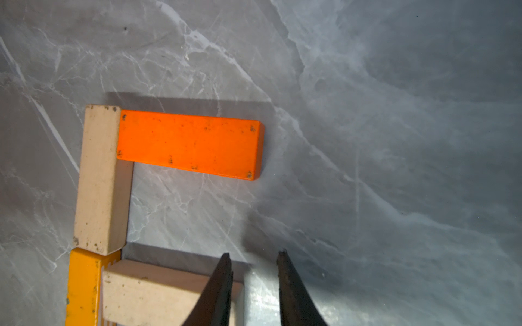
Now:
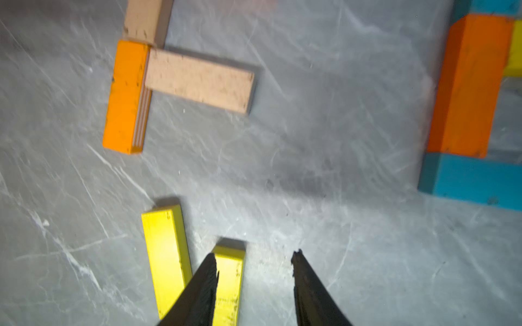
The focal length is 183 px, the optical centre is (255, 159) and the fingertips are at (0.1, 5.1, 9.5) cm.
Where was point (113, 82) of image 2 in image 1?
[68, 303]
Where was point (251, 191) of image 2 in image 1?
out of view
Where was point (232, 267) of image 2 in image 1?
out of view
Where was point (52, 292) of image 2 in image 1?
out of view
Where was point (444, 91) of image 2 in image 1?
out of view
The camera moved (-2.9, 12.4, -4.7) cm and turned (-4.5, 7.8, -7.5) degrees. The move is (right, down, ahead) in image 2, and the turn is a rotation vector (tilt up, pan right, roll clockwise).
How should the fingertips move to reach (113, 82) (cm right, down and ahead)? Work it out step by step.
Same point in image 1: (68, 303)
Lens distortion: small
With the camera's turn undone = (68, 303) rotated by (4.5, -7.8, 7.5) degrees = (2, 274)
Parallax in y = 274 − 82 = 192 px
Pixels from centre = 274 − 159 = 115 px
Depth = (focal length × move down − pixels from centre × move ahead) / parallax = (183 × 12.4 − 115 × (-4.7)) / 192 = (2269.2 − (-540.5)) / 192 = 2809.7 / 192 = 14.6 cm
Right of the camera ≈ -11.3 cm
Down from the camera ≈ -5.7 cm
Offset = (right, down, depth) − fingertips = (-11.3, -5.7, 14.6) − (0.1, 5.1, 9.5) = (-11.4, -10.8, 5.1) cm
If I closed now, would that point be between the fingertips? no
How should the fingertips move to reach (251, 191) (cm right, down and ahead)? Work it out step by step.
Same point in image 1: out of view, so can't triangulate
Depth by eye ≈ 16.1 cm
Right of the camera ≈ -0.4 cm
Down from the camera ≈ 2.6 cm
Offset = (right, down, depth) − fingertips = (-0.4, 2.6, 16.1) − (0.1, 5.1, 9.5) = (-0.5, -2.5, 6.6) cm
If I closed now, would that point be between the fingertips? no
